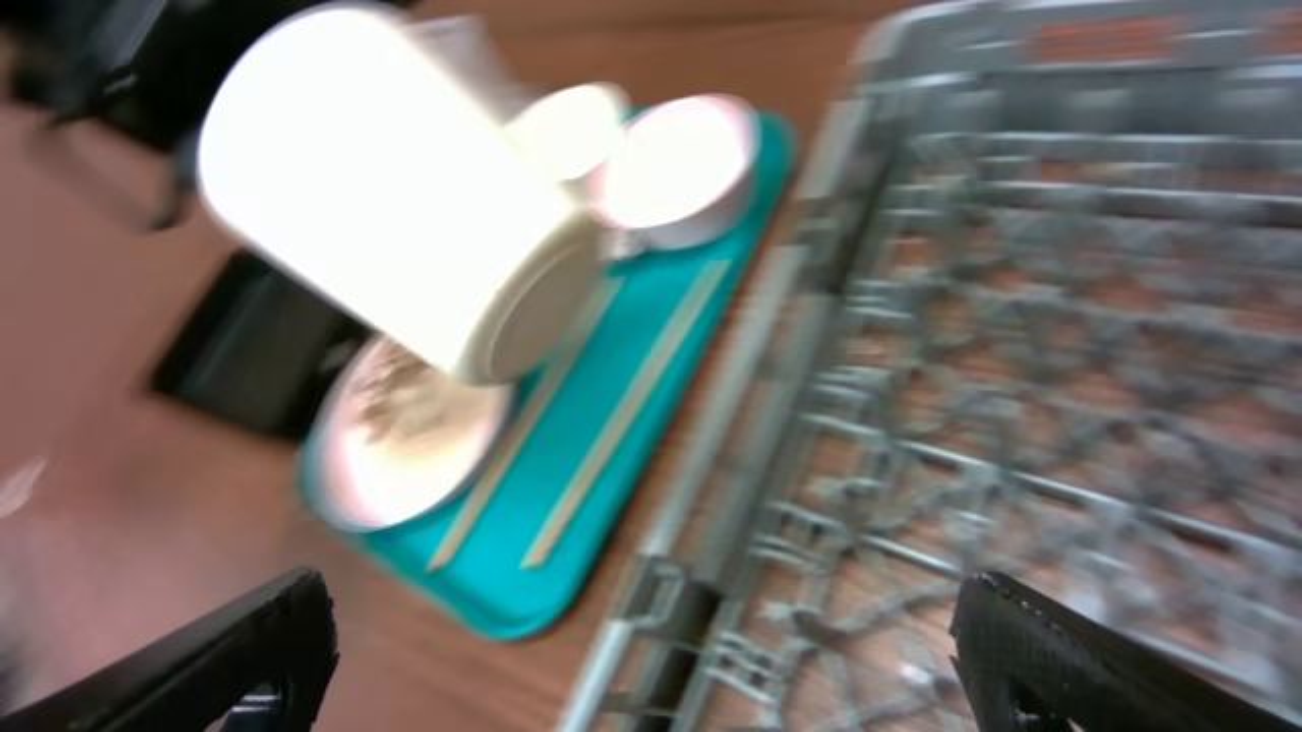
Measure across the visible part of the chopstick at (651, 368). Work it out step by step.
Real size ≈ 24.2 cm
Opposite edges: (528, 568), (719, 261)
Apparent size = √((719 − 528)² + (568 − 261)²) = 362 px
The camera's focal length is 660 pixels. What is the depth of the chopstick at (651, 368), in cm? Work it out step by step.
Distance from the camera = focal length × real size ÷ apparent size = 660 × 24.2 ÷ 362 = 44.1 cm
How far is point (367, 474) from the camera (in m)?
0.51
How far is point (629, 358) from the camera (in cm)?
46.1
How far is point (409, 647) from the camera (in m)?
0.43
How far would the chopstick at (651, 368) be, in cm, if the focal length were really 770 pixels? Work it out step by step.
Distance from the camera = focal length × real size ÷ apparent size = 770 × 24.2 ÷ 362 = 51.5 cm
